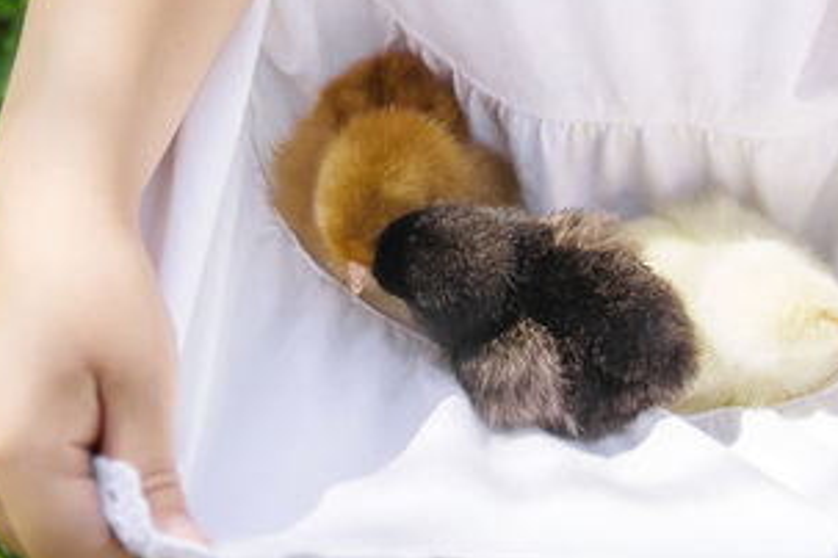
Measure the white chick near (750, 302) to the brown chick near (380, 161), straight line. Tell me briefly.
Close to 10.0 centimetres.

Please compute the straight-line distance between the spot at pixel (333, 520) and the spot at pixel (797, 308). Tell me briefly.
Just about 13.2 centimetres.

Less than 76 centimetres from the camera: is that where the brown chick near (380, 161) is? Write 1 for yes and 0 for no.
1

Which of these two is further from the camera: the spot at pixel (543, 6), the spot at pixel (333, 520)? Answer in a sentence.
That's the spot at pixel (543, 6).

I'd like the distance from the camera to the white chick near (750, 302). Tell me briefly.
About 39.3 centimetres.

I need to know if the spot at pixel (797, 308) is closer than 30 centimetres to the camera. Write 1 for yes and 0 for no.
0

In this picture, how far from the camera is the spot at pixel (687, 247)? Answer in a sentence.
Its depth is about 41.1 centimetres.

